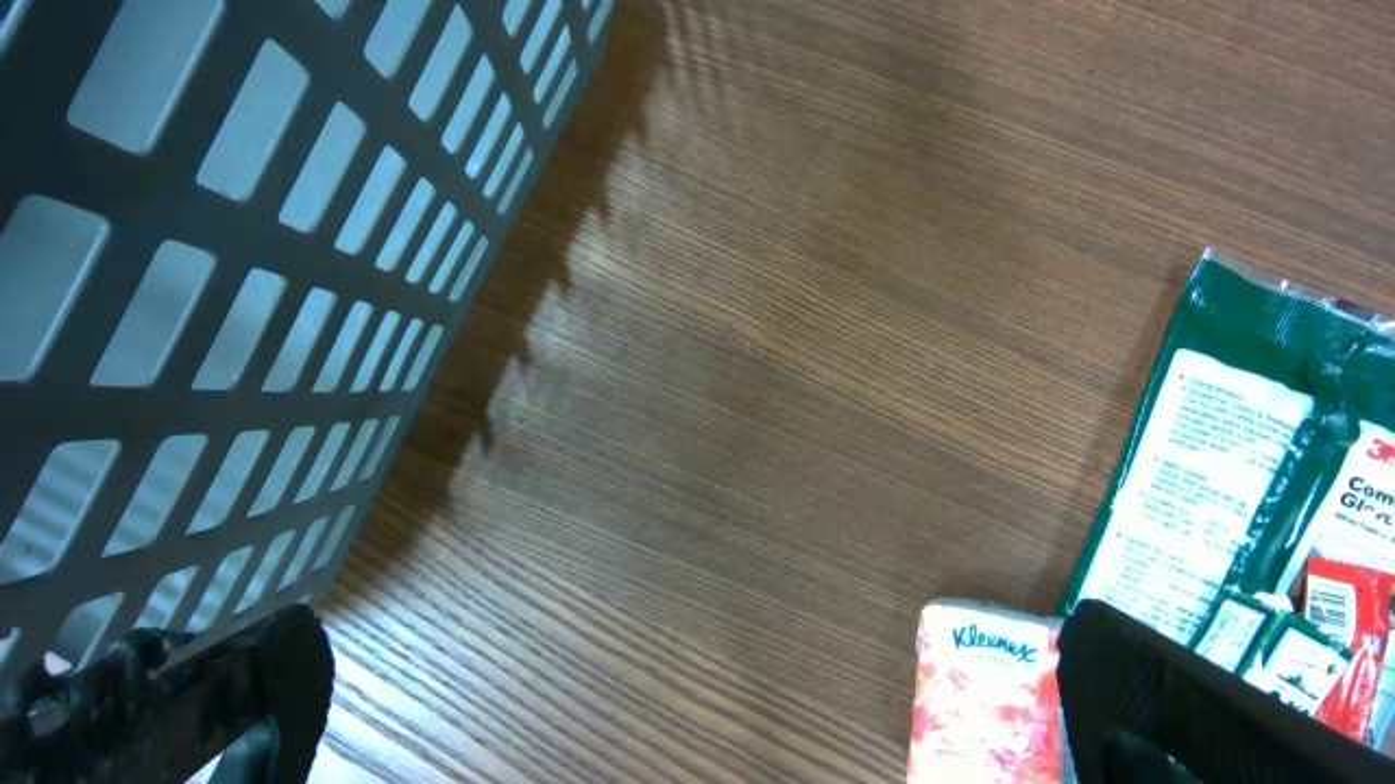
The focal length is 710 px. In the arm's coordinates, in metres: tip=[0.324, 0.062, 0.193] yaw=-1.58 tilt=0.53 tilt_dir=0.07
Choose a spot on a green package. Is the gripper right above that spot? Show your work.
Green package: pixel (1243, 423)
Where the gripper would land: (720, 510)
Error right in the picture: about 0.209 m
Error up in the picture: about 0.039 m
Picture right, in the arm's axes = (cos(yaw), sin(yaw)) = (cos(-1.58), sin(-1.58)) = (-0.009, -1.000)
Picture up, in the arm's axes = (-sin(yaw), cos(yaw)) = (1.000, -0.009)
Move = error right * picture right + error up * picture up = 0.209 * (-0.009, -1.000) + 0.039 * (1.000, -0.009) = (0.037, -0.209) m
Target = tip + move = (0.324, 0.062) + (0.037, -0.209) = (0.361, -0.147) m
Distance to move = sqrt(0.037^2 + (-0.209)^2) = 0.212 m
Lined up (within 0.02 m)? 0.212 >= 0.02, so no
